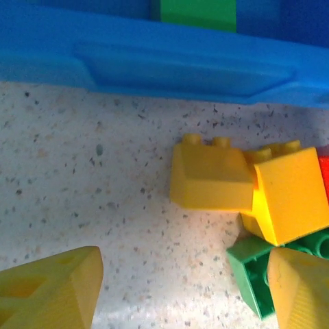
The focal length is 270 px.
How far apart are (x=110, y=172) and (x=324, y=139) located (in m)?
0.127

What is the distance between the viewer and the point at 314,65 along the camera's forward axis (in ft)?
0.296

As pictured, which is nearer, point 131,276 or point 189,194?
point 189,194

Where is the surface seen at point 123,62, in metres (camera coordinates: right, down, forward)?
(-0.013, -0.033, 0.086)

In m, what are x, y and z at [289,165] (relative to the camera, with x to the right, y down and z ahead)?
(0.056, 0.000, 0.116)

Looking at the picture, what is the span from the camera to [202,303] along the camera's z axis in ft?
0.470

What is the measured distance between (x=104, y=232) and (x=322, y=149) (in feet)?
0.392

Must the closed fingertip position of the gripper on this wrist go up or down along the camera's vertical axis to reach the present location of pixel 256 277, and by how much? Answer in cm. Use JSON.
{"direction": "down", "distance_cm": 2.0}

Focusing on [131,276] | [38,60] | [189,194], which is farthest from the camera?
[131,276]

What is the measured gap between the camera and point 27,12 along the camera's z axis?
0.075m

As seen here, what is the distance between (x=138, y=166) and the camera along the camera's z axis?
13.7 cm

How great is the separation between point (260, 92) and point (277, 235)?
6.3cm

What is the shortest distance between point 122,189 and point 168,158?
1.11 inches

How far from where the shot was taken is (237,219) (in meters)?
0.146

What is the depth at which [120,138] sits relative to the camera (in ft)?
0.444

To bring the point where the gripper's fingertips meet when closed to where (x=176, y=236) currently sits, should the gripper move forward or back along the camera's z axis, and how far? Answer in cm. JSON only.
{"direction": "forward", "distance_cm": 4.8}

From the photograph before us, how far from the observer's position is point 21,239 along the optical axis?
12.8cm

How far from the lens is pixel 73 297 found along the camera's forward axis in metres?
0.074

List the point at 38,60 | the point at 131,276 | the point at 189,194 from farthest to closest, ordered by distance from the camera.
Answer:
the point at 131,276 → the point at 189,194 → the point at 38,60

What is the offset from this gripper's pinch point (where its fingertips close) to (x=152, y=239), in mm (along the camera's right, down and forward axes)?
(-13, 5, 46)

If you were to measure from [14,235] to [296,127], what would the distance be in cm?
15.9

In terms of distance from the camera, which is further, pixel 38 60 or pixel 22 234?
pixel 22 234

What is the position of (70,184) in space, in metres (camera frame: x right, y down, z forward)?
(-0.045, 0.009, 0.132)

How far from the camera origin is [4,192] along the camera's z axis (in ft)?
0.416

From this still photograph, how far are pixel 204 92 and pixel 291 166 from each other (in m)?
0.051

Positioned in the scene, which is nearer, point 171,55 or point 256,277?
point 171,55

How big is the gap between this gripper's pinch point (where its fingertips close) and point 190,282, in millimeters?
58
